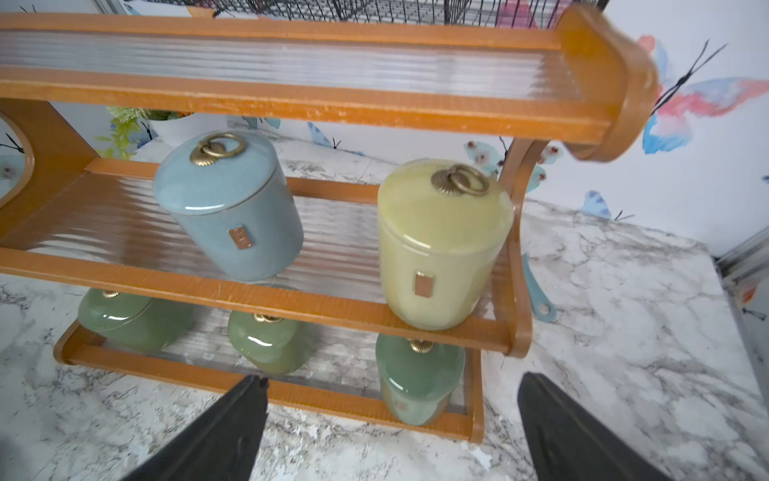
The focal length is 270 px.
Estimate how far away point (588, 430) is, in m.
0.067
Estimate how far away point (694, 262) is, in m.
0.413
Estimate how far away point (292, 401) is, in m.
0.288
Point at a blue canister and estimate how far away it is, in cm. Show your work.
Pixel: (220, 186)
Edge pixels: (195, 241), (278, 163)
Apparent size = sqrt((278 - 195)^2 + (241 - 163)^2) = 114 px
Physical size ≈ 7.6 cm
Distance from the camera = focal length * physical size / apparent size = 270 * 7.6 / 114 = 18.0 cm
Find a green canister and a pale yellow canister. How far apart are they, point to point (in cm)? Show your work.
Green canister: at (420, 366), depth ≈ 22.5 cm
Pale yellow canister: at (444, 209), depth ≈ 14.5 cm
Difference across the image ≈ 11.4 cm
Depth difference = 22.5 - 14.5 = 8.0 cm
Distance = sqrt(difference across the image^2 + depth difference^2) = sqrt(11.4^2 + 8.0^2) = 13.9 cm
